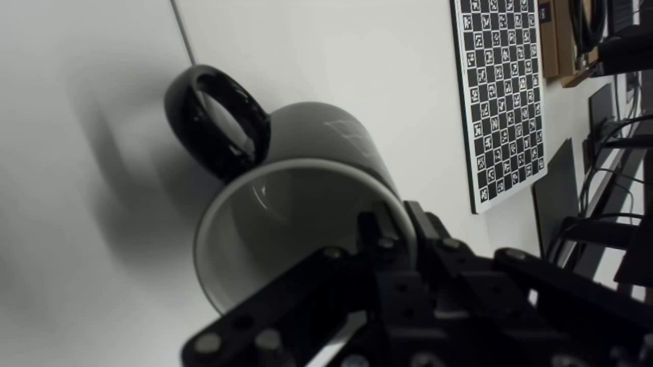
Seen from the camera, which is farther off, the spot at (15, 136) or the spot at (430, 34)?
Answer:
the spot at (430, 34)
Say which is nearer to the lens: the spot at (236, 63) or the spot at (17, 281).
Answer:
the spot at (17, 281)
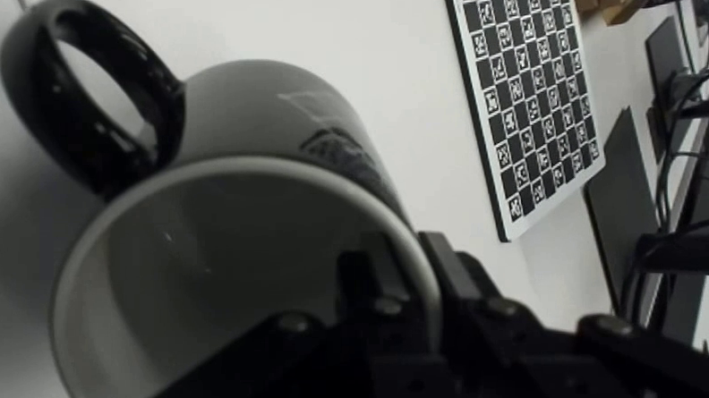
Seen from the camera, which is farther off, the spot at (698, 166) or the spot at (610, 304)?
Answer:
the spot at (698, 166)
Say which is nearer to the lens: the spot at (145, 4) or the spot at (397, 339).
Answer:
the spot at (397, 339)
